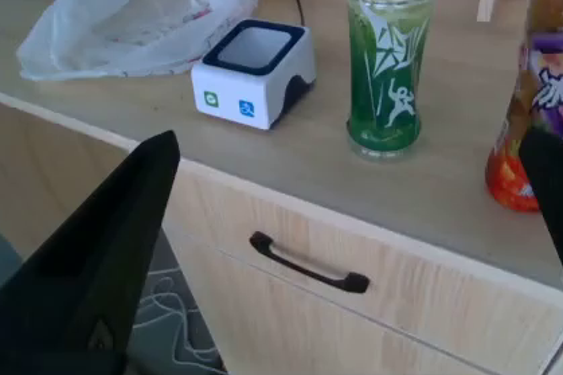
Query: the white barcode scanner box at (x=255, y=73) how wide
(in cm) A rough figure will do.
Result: That'd be about 13 centimetres.
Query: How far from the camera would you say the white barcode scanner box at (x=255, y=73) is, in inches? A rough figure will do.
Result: About 17 inches.
